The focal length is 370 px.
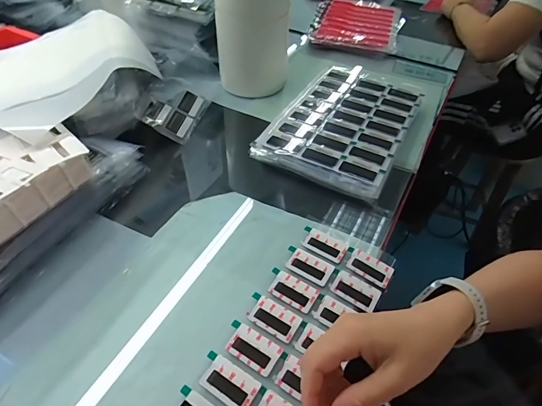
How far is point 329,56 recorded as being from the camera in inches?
34.52

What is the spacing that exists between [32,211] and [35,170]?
0.053m

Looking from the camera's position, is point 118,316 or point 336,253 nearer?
point 118,316

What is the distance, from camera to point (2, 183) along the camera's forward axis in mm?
400

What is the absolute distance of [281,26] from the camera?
0.684 metres

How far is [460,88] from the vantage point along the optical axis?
1.173 metres

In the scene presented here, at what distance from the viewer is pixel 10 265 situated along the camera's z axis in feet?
1.375

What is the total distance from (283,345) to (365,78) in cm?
57.5

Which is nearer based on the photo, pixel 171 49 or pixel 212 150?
pixel 171 49

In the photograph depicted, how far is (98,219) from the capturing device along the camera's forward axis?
1.662 ft

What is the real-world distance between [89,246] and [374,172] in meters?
0.409

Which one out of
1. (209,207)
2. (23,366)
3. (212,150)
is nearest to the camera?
(23,366)

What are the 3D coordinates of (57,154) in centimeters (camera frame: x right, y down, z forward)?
(-25.3, -5.8, 44.1)

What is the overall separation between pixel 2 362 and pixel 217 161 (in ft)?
4.173

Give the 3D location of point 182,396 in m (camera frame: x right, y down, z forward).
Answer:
(-0.085, 0.186, 0.357)

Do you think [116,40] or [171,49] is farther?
[171,49]

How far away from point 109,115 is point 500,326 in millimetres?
600

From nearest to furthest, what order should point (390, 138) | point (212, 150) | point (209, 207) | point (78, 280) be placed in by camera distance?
1. point (78, 280)
2. point (209, 207)
3. point (390, 138)
4. point (212, 150)

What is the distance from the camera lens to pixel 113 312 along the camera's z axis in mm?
430

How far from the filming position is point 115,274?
0.455 m

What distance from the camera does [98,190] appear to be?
1.666ft

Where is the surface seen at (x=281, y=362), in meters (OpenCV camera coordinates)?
(0.010, 0.164, 0.382)

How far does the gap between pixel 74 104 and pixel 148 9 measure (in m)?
0.313
